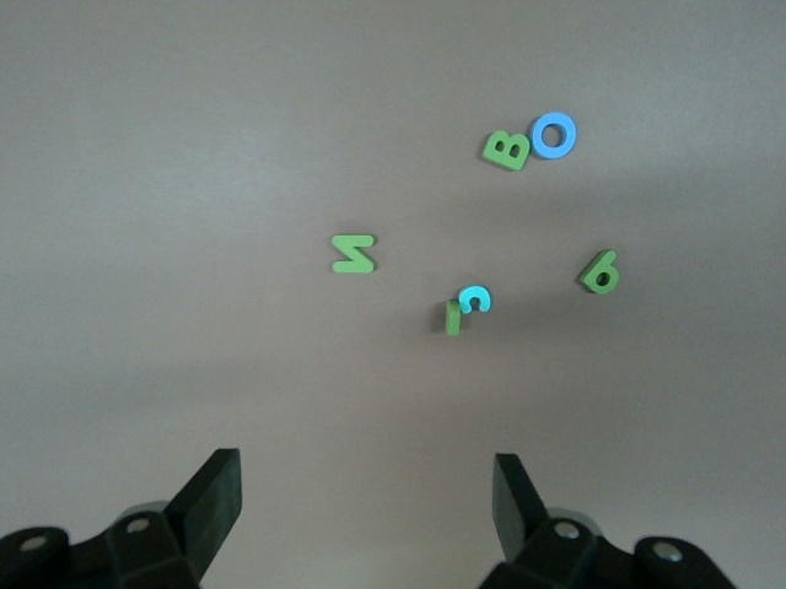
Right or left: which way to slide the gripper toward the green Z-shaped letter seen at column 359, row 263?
Left.
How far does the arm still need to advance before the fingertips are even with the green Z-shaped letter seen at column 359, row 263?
22.3 cm.
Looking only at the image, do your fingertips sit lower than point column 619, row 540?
No.
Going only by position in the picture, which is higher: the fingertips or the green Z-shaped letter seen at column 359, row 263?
The green Z-shaped letter seen at column 359, row 263.
